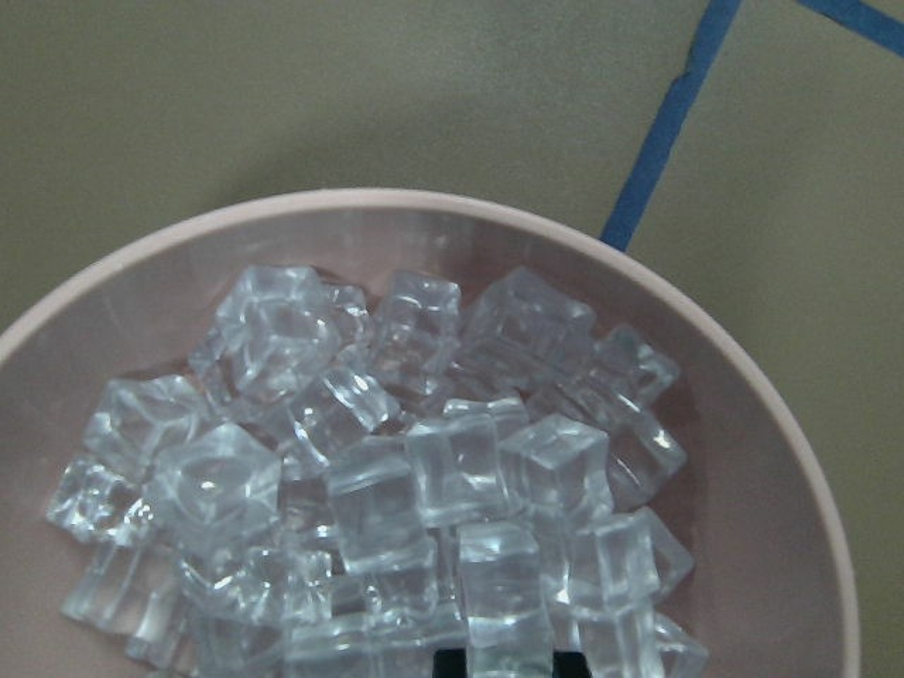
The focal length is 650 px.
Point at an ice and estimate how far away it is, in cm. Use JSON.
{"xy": [454, 452], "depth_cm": 16.7}
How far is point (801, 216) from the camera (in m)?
0.228
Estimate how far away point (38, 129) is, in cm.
21.2
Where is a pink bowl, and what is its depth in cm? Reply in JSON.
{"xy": [767, 599], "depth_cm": 15.8}
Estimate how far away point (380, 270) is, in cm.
16.6
